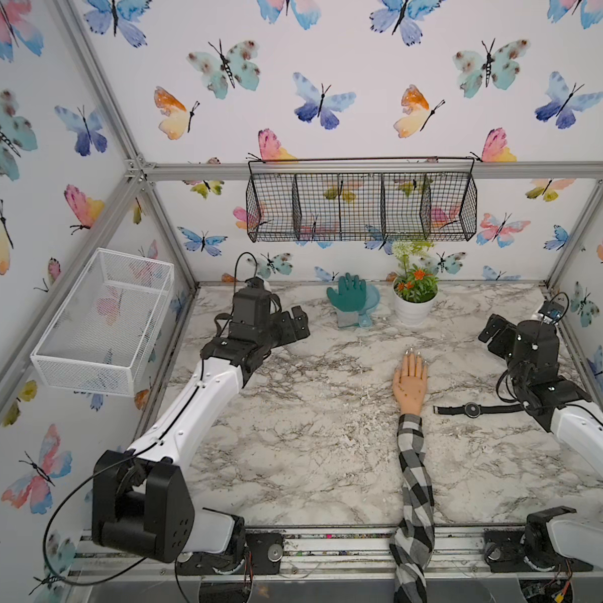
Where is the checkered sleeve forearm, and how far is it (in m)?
(412, 541), 0.707 m
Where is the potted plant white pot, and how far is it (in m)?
(415, 291), 1.026 m
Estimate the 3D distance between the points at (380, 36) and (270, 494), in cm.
97.6
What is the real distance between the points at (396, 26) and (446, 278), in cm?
71.8
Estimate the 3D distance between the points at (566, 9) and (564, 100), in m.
0.17
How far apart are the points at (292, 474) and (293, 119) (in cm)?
81.2
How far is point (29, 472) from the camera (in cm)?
66.7
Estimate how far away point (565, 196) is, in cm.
102.5
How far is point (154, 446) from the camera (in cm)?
44.4
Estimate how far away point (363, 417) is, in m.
0.94
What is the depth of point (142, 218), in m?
1.01
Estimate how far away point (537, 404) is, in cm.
59.8
